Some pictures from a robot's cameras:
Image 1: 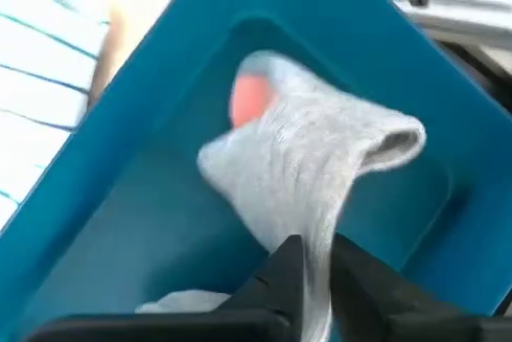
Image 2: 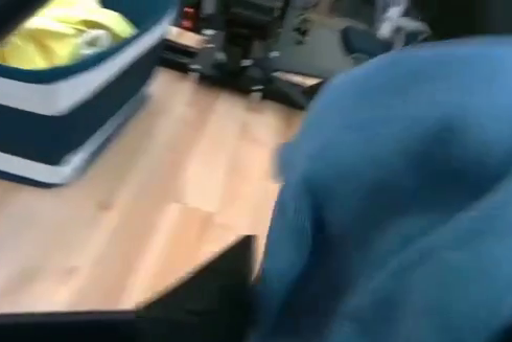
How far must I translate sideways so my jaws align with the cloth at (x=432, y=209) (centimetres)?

Right 2.3 centimeters.

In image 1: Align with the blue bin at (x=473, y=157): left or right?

Right.

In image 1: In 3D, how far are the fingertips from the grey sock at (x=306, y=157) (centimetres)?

About 3.1 centimeters.

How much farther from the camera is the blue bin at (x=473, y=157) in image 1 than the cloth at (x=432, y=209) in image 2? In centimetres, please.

11.2 centimeters.

